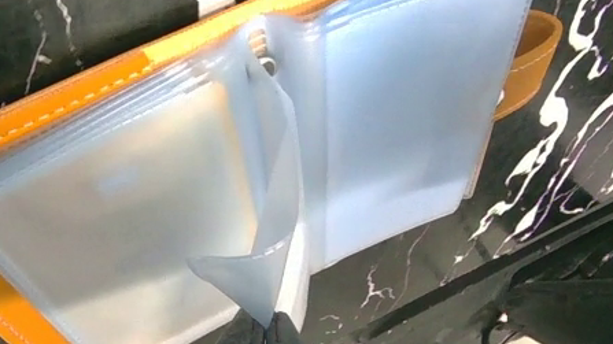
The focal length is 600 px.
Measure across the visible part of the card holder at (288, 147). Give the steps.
True span ≈ 13.6 cm
Edges: (29, 301), (513, 49)
Span in pixels = √((513 − 29)² + (301 − 49)²) = 546 px
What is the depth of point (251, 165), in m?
0.145
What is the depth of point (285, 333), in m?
0.121
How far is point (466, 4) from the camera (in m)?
0.135
